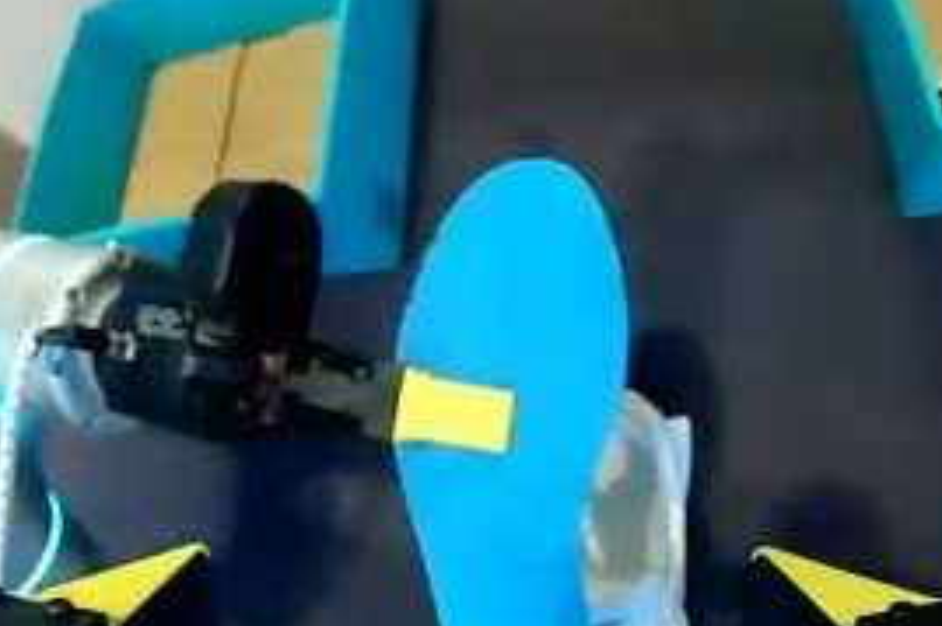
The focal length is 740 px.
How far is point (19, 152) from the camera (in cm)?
155.9
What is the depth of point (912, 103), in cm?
42.3
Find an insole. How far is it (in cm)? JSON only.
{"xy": [516, 309], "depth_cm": 27.8}
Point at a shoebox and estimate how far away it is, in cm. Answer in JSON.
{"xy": [260, 61], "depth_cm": 75.3}
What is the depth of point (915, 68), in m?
0.395
